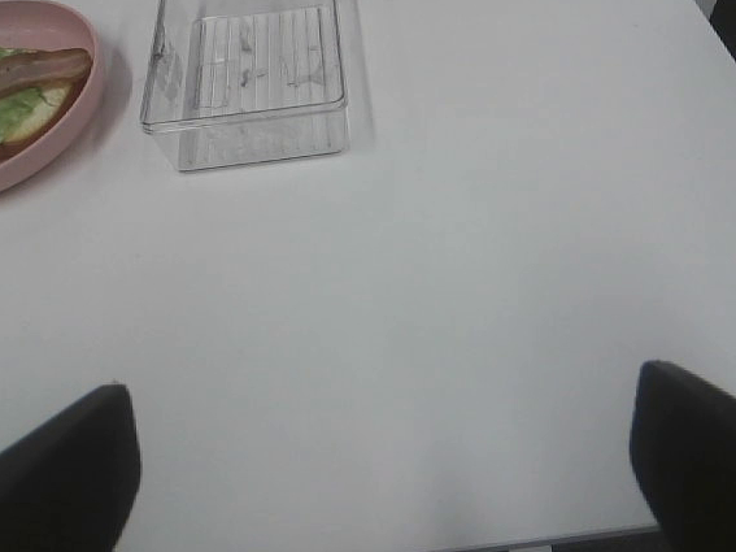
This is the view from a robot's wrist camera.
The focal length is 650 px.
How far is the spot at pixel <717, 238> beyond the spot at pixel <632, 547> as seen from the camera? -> 80mm
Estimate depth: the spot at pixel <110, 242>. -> 418mm
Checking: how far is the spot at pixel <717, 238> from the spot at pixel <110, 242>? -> 370mm
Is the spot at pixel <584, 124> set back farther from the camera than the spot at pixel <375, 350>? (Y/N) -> Y
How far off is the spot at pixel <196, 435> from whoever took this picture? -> 343mm
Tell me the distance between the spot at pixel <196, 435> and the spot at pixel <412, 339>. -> 124mm
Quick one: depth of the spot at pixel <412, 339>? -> 361mm
